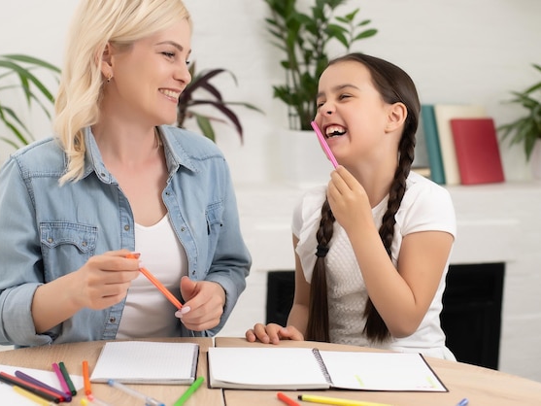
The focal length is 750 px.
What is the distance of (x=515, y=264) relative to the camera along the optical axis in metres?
2.89

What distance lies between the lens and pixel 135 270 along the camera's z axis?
119cm

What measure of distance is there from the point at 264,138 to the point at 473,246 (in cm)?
88

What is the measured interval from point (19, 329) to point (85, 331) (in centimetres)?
15

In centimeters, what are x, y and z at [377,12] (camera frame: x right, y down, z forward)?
(41, -73, 285)

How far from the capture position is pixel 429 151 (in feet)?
9.45

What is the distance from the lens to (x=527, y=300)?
2.94m

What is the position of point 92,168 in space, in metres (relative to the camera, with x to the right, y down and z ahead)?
(-0.34, -0.07, 1.45)

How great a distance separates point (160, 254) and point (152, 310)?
12 centimetres

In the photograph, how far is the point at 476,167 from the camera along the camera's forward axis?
291 centimetres

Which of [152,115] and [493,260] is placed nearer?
[152,115]

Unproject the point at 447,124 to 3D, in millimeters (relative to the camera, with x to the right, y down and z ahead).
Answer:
(682, -302, 2881)

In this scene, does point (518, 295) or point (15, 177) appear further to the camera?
point (518, 295)

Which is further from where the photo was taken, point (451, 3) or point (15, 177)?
point (451, 3)

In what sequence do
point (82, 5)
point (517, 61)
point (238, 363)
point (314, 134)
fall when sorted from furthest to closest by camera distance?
point (517, 61) > point (314, 134) > point (82, 5) > point (238, 363)

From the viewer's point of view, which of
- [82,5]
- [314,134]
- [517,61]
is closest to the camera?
[82,5]

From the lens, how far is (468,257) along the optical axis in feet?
9.19

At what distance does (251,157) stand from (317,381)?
173 cm

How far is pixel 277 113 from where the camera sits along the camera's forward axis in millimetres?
2795

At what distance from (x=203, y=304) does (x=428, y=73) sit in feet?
6.12

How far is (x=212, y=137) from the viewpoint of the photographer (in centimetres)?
254

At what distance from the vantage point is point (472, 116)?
9.63 ft

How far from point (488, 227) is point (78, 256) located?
1802 millimetres
